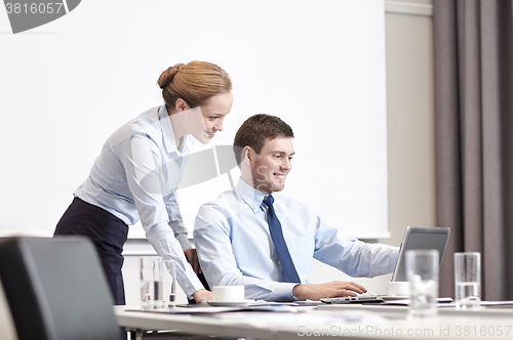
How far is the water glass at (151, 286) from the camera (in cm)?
295.1
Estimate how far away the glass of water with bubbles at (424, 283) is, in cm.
267.3
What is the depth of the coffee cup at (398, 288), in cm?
316.5
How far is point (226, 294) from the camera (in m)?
2.976
